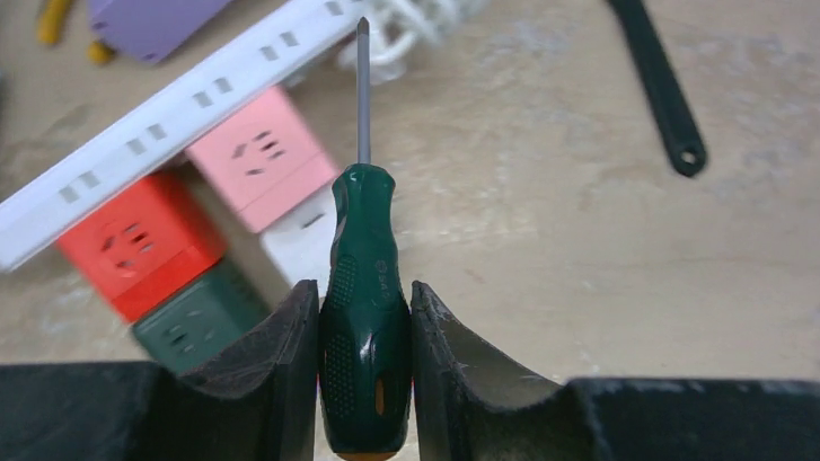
Question: If the plug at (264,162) were slid straight up to the top edge of the photo, would it still be in the right half?
(A) yes (B) no
Answer: (B)

Question: Gust hitting the plug on its outward-facing side: would it move left or right in the photo?
(A) right (B) left
Answer: (A)

